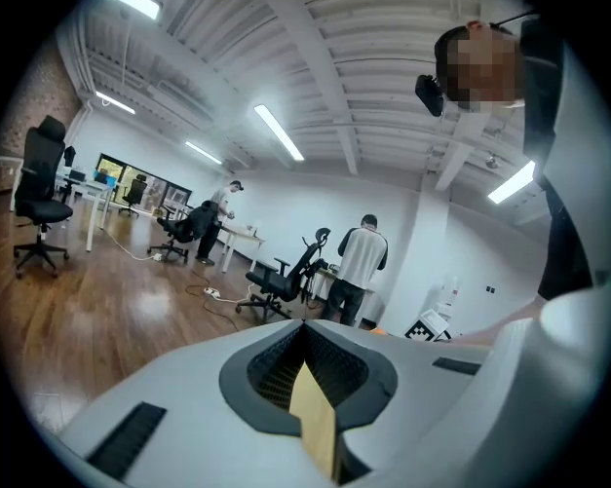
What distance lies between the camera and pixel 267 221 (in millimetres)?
3502

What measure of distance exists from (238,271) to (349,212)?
2.407m

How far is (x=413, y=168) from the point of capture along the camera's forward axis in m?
2.064

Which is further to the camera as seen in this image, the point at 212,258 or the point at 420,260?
the point at 212,258

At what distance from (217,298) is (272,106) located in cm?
296.4

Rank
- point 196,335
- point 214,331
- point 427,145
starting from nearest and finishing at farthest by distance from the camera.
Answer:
point 196,335 < point 214,331 < point 427,145

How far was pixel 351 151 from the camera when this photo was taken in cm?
203.1

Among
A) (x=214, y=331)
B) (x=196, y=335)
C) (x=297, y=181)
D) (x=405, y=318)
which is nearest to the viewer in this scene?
(x=196, y=335)

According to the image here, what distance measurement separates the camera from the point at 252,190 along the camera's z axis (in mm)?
3896

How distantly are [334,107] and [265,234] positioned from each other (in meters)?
2.872

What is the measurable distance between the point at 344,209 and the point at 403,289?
1.741m

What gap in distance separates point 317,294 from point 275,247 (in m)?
1.395

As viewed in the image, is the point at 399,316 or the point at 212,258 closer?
the point at 399,316

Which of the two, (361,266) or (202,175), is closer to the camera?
(361,266)

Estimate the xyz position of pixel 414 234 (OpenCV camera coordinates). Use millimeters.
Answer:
(1713, -147, 1998)

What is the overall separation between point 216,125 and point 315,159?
2552mm

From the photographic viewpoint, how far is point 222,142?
3.098 meters

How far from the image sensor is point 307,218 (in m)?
3.046

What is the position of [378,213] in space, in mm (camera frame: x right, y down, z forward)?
(1309, -539, 2444)

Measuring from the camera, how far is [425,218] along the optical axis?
193.7 centimetres

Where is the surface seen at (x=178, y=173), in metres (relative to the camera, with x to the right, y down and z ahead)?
(-3.968, -2.181, 3.473)

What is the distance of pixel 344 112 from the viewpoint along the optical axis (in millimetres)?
1464

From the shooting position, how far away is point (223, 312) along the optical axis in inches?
53.86
